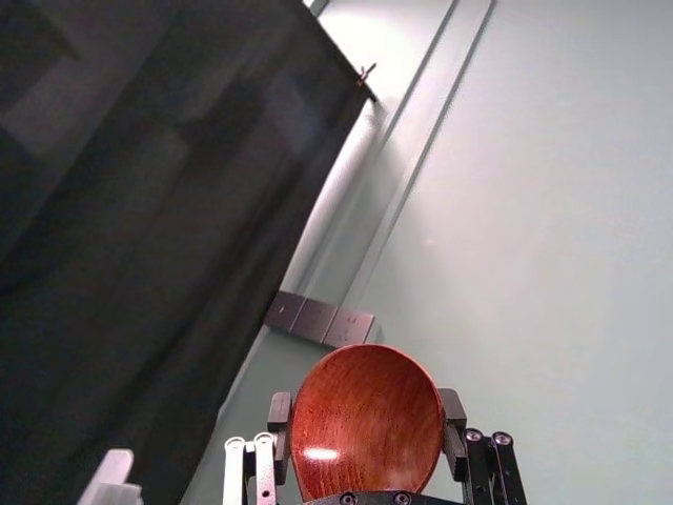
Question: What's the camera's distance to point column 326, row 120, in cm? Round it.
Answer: About 113 cm

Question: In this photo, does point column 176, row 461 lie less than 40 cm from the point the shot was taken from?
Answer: No

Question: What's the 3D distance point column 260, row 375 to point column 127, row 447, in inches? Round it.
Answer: About 11 in

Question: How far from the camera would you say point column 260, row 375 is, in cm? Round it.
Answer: About 91 cm

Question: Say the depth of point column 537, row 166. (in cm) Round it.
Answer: About 88 cm

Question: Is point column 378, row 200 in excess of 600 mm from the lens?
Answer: Yes

